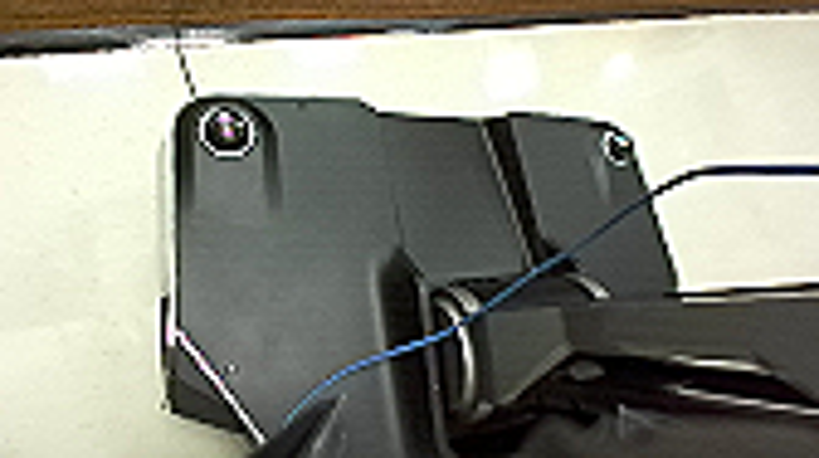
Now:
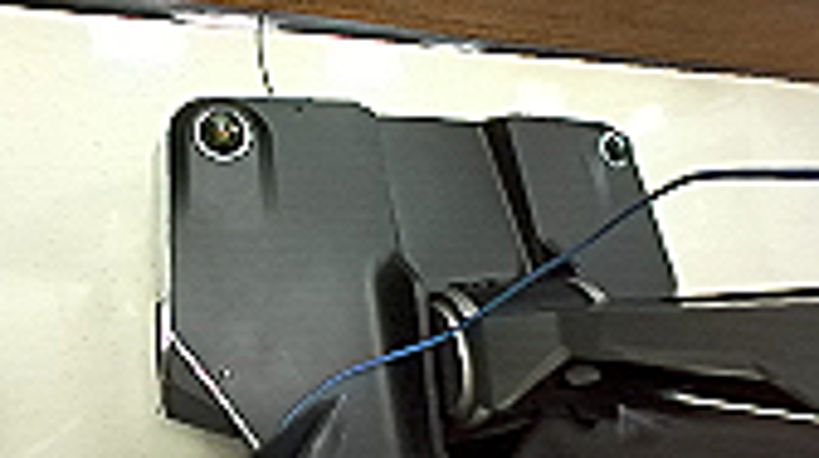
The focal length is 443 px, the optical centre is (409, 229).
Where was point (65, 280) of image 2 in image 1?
[60, 330]
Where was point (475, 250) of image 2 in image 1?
[471, 247]
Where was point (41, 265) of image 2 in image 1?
[32, 320]
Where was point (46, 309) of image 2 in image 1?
[45, 363]
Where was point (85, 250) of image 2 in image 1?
[75, 298]
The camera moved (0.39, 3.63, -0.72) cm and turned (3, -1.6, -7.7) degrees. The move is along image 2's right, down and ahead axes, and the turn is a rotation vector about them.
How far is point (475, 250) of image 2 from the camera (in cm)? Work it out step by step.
Match in image 1: (471, 247)
Lens distortion: small
Corrected for the turn = (471, 247) rotated by (-3, 1.6, 7.7) degrees = (479, 279)
Shift in y = 279 - 250 = 29 px
Pixels from centre = 279 - 229 = 50 px
Depth = (focal length × move down - pixels from centre × move ahead) / shift = (443 × 3.63 - 50 × (-0.72)) / 29 = (1608.09 - (-36)) / 29 = 1644.09 / 29 = 56.7 cm
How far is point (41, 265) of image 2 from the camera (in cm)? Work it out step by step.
Match in image 1: (32, 320)
Lens distortion: small
Corrected for the turn = (32, 320) rotated by (-3, 1.6, 7.7) degrees = (39, 292)
Shift in y = 292 - 265 = 27 px
Pixels from centre = 292 - 229 = 63 px
Depth = (focal length × move down - pixels from centre × move ahead) / shift = (443 × 3.63 - 63 × (-0.72)) / 27 = (1608.09 - (-45.36)) / 27 = 1653.45 / 27 = 61.2 cm
